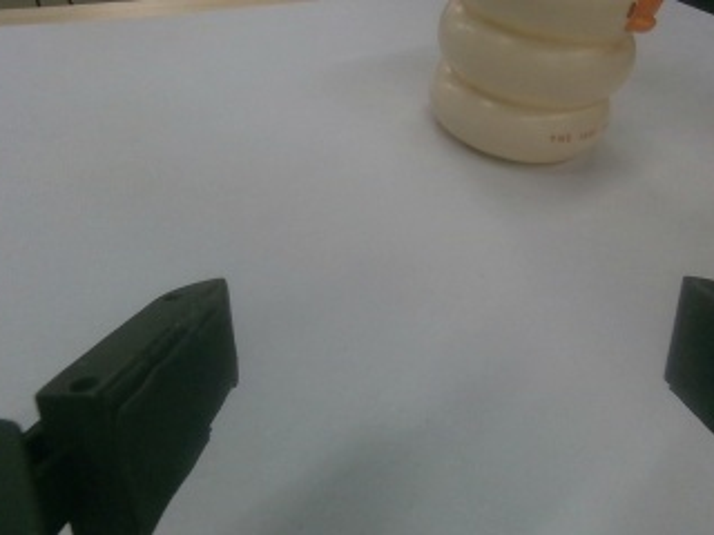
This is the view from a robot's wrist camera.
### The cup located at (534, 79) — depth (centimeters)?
approximately 21.7 cm

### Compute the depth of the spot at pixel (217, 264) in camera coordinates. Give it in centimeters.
approximately 19.4 cm

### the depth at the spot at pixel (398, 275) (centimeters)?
approximately 19.4 cm

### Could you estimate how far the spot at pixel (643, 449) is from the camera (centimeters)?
approximately 14.6 cm

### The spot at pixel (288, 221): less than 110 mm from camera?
no

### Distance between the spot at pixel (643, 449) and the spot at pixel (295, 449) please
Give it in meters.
approximately 0.110 m

